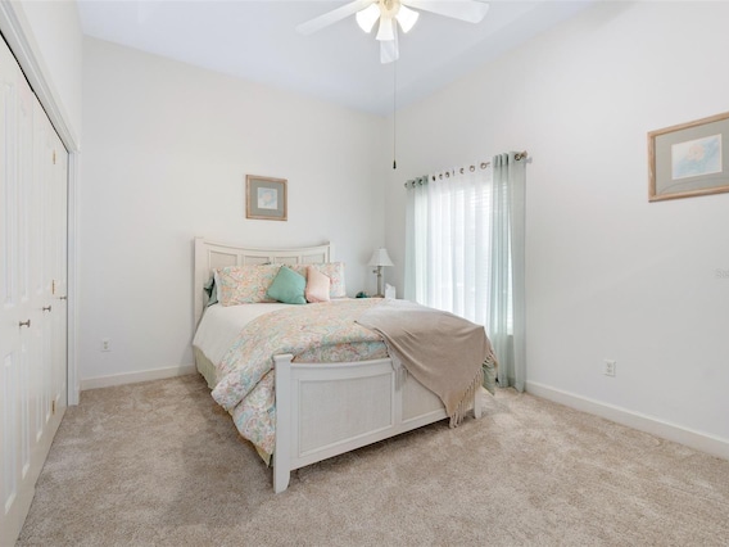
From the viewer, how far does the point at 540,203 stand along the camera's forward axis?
9.83ft

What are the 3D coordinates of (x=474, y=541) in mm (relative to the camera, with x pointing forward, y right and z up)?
(1454, 431, -1062)

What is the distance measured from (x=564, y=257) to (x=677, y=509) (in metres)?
1.68

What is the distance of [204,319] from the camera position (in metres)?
3.19

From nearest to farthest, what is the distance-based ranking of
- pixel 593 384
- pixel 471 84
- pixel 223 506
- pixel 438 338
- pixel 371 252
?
pixel 223 506, pixel 438 338, pixel 593 384, pixel 471 84, pixel 371 252

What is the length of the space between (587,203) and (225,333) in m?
2.81

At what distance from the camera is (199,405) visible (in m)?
2.69

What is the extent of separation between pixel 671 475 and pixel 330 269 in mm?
2855

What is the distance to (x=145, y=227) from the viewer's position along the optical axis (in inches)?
125

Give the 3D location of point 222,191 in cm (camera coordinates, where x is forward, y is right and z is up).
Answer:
(357, -143, 82)

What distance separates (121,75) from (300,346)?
120 inches

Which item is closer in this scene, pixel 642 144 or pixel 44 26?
pixel 44 26

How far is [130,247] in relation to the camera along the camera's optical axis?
10.2 ft

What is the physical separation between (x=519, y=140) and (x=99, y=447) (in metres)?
3.75

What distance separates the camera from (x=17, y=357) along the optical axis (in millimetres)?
1420

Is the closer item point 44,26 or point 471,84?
point 44,26

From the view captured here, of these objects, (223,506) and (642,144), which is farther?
(642,144)

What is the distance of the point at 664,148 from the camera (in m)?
2.36

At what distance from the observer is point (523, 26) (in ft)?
9.47

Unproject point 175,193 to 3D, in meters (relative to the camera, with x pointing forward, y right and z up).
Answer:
(3.32, -1.78, 0.75)

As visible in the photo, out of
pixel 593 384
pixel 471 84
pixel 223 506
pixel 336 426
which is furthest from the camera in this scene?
pixel 471 84

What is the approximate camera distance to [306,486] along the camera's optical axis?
1.76 m

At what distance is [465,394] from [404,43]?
2877 mm
